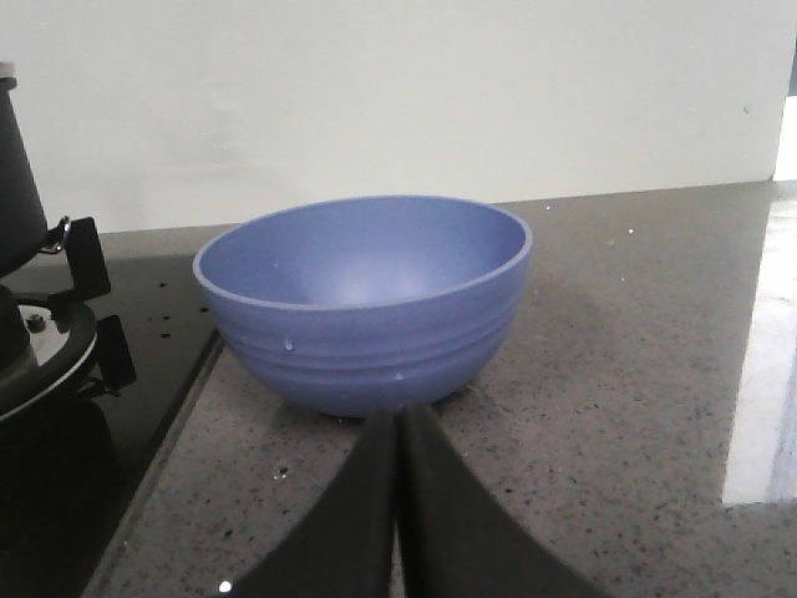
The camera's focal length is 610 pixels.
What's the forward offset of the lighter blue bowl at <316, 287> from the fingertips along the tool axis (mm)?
217 mm.
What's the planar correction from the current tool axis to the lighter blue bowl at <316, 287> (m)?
0.045 m to the left, 0.048 m down.
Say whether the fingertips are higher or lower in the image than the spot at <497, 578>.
Higher.
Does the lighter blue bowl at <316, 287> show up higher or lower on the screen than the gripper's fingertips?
Higher.
